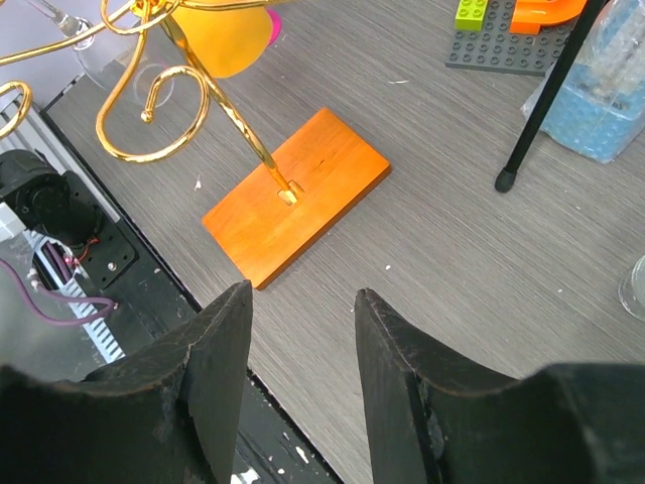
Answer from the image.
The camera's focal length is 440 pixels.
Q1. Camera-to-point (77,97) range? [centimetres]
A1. 68.9 centimeters

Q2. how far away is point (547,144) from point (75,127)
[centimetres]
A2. 66.9 centimeters

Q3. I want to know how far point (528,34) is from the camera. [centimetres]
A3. 52.3 centimeters

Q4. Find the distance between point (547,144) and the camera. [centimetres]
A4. 49.0 centimeters

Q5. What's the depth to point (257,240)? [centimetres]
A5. 51.7 centimeters

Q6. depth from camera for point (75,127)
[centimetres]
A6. 67.1 centimeters

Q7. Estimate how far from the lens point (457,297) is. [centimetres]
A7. 46.4 centimeters

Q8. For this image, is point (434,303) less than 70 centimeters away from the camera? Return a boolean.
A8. True

